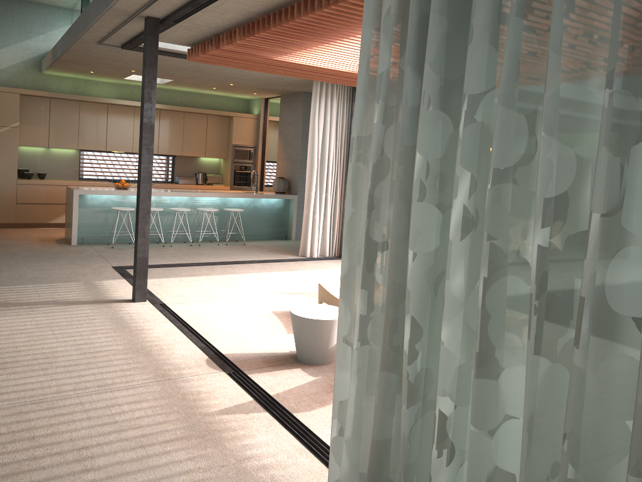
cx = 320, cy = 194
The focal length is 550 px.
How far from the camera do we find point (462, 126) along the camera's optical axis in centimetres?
173

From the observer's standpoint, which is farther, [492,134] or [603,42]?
[492,134]

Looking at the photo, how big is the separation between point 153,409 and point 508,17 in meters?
3.01

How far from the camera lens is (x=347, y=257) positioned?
2.22m

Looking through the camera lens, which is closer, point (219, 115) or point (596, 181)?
point (596, 181)

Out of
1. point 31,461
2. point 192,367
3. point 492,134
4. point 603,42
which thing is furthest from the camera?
point 192,367

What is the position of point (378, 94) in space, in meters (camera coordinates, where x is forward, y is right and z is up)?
(2.11, 0.22, 0.38)

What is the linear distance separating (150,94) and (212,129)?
22.0 ft

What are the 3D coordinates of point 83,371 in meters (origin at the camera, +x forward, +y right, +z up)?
(3.94, -1.69, -1.26)

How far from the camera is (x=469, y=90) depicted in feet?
5.64

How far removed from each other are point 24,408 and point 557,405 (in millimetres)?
3114

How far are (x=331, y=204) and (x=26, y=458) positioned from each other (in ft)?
22.5

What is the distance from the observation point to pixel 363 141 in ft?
7.21

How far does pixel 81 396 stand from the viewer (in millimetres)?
3539

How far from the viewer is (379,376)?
6.65 feet

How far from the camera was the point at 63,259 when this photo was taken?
7.75 metres

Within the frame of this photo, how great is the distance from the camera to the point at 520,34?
1557 millimetres

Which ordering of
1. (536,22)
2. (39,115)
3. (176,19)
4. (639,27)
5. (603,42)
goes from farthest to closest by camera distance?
(39,115) → (176,19) → (536,22) → (603,42) → (639,27)

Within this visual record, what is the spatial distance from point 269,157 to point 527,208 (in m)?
11.7

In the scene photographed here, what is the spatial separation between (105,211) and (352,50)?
18.3 feet

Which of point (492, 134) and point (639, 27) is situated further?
point (492, 134)

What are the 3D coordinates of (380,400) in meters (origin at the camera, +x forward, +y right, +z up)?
(2.01, 0.22, -0.75)

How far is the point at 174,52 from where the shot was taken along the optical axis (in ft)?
24.8
